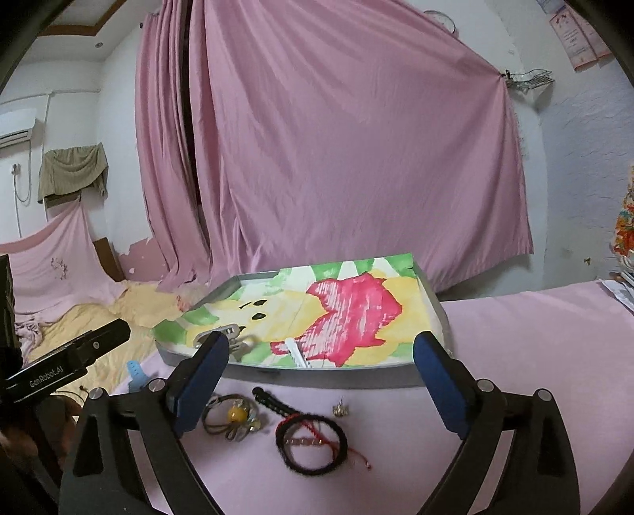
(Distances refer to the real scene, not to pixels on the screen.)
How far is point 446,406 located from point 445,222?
1.004 m

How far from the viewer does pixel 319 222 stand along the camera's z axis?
1.028 m

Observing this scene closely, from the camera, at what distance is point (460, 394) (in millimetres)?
62

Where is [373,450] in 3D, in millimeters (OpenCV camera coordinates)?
(40, 136, 141)

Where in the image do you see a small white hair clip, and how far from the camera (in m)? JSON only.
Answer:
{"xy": [297, 352], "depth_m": 0.258}

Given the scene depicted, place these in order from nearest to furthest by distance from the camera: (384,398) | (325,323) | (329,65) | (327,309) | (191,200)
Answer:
(384,398), (325,323), (327,309), (329,65), (191,200)

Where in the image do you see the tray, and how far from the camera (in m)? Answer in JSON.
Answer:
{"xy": [356, 376], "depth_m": 0.190}

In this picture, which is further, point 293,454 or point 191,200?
point 191,200

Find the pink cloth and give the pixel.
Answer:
(534,356)

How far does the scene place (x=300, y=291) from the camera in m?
0.416

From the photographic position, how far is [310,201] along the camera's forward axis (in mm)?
1015

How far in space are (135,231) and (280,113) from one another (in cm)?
160.9

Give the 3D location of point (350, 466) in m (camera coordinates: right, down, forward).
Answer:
(0.022, 0.143, 0.131)

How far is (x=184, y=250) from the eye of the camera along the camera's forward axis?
60.18 inches

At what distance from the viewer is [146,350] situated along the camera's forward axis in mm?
729

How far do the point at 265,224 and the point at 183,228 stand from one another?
0.757 m

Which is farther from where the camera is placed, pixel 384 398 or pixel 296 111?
pixel 296 111

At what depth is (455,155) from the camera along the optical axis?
2.712ft

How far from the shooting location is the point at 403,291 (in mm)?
349

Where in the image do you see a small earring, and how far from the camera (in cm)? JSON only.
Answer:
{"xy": [340, 410], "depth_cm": 17.9}

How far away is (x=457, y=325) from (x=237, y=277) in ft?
1.311

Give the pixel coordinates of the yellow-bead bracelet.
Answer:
[234,415]
